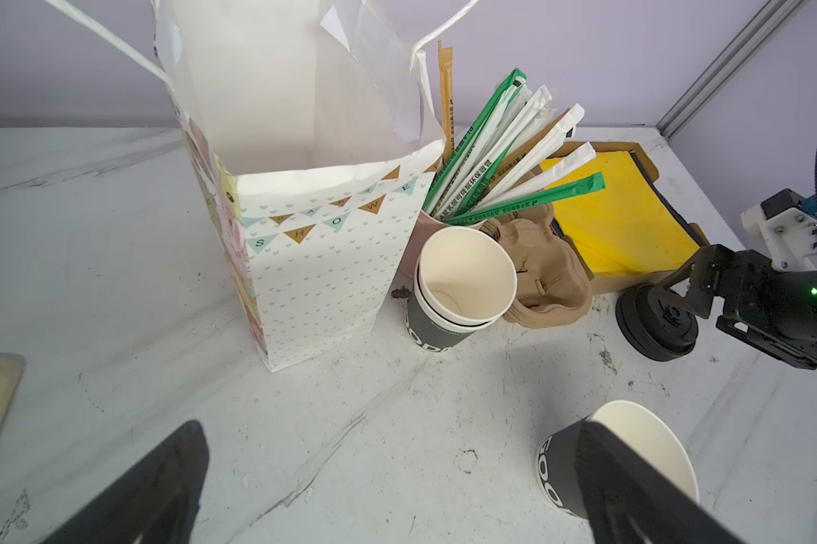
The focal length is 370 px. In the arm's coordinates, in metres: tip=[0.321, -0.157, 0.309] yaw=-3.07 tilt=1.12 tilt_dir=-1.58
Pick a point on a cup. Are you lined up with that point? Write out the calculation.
Cup: pixel (473, 299)
Where the gripper would land if it went straight down: (334, 507)
Gap right in the image: about 0.124 m
Gap up in the image: about 0.164 m
Image right, in the arm's axes = (cos(yaw), sin(yaw)) = (cos(-3.07), sin(-3.07)) = (-0.997, -0.072)
Image up, in the arm's axes = (-sin(yaw), cos(yaw)) = (0.072, -0.997)
Move = gap right * image right + gap up * image up = 0.124 * (-0.997, -0.072) + 0.164 * (0.072, -0.997) = (-0.112, -0.172) m
New position = tip + move = (0.321, -0.157) + (-0.112, -0.172) = (0.209, -0.329) m
Length of the move = sqrt((-0.112)^2 + (-0.172)^2) = 0.205 m
Lined up (within 0.02 m)? 0.205 >= 0.02, so no
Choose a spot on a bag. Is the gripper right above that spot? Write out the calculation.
Bag: pixel (291, 71)
Where the gripper would land if it went straight down: (334, 507)
Gap right in the image: about -0.080 m
Gap up in the image: about 0.318 m
Image right, in the arm's axes = (cos(yaw), sin(yaw)) = (cos(-3.07), sin(-3.07)) = (-0.997, -0.072)
Image up, in the arm's axes = (-sin(yaw), cos(yaw)) = (0.072, -0.997)
Move = gap right * image right + gap up * image up = -0.080 * (-0.997, -0.072) + 0.318 * (0.072, -0.997) = (0.103, -0.311) m
New position = tip + move = (0.321, -0.157) + (0.103, -0.311) = (0.424, -0.468) m
Length of the move = sqrt(0.103^2 + (-0.311)^2) = 0.328 m
Lined up (within 0.02 m)? 0.328 >= 0.02, so no
